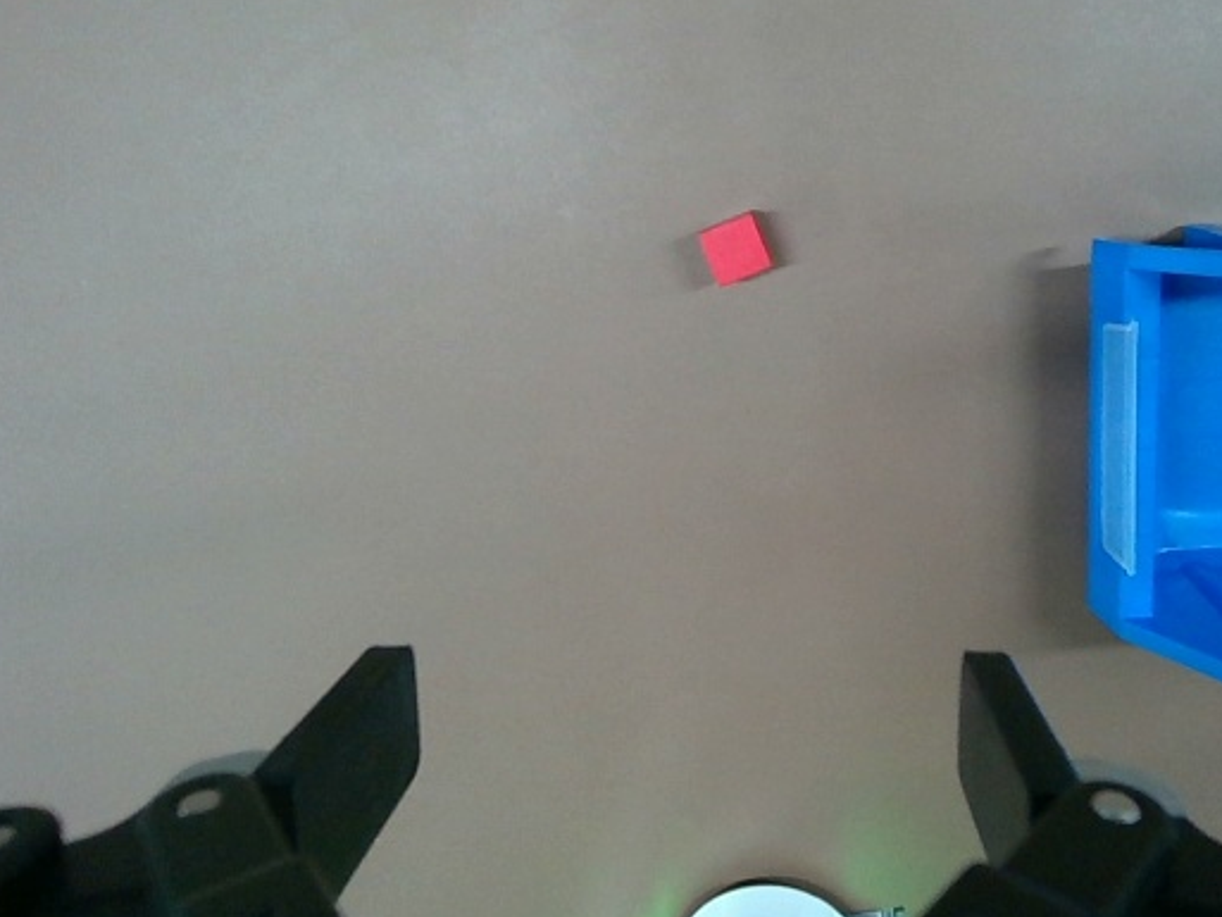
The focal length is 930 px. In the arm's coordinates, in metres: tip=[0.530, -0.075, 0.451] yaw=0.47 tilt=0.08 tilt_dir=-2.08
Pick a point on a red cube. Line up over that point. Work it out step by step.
Red cube: at (734, 251)
Spot straight below the gripper: (780, 364)
Offset right in the picture ≈ -0.026 m
Offset up in the picture ≈ 0.075 m
Picture right, in the arm's axes = (cos(yaw), sin(yaw)) = (cos(0.47), sin(0.47)) = (0.892, 0.453)
Picture up, in the arm's axes = (-sin(yaw), cos(yaw)) = (-0.453, 0.892)
Move = offset right × picture right + offset up × picture up = -0.026 × (0.892, 0.453) + 0.075 × (-0.453, 0.892) = (-0.057, 0.055) m
Target = tip + move = (0.530, -0.075) + (-0.057, 0.055) = (0.473, -0.020) m
Length of the move = √((-0.057)² + 0.055²) = 0.079 m
Lined up to begin with (within 0.02 m)? 0.079 ≥ 0.02, so no
